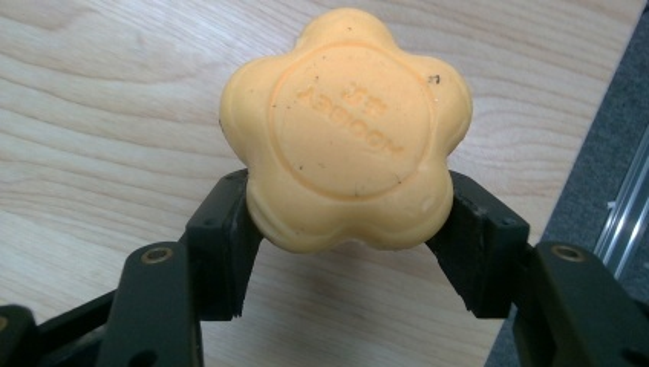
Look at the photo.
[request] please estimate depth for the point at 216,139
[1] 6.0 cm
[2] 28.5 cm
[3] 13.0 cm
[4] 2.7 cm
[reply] 3
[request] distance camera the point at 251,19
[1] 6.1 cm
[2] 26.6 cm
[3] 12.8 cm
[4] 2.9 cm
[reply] 3
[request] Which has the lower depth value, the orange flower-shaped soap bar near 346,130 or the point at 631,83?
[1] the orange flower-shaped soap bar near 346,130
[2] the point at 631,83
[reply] 1
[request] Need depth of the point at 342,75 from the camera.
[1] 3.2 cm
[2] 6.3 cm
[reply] 2
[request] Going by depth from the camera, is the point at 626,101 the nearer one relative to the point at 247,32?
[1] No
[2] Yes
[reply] 1
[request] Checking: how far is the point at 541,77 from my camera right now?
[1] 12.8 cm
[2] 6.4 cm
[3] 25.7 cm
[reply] 1
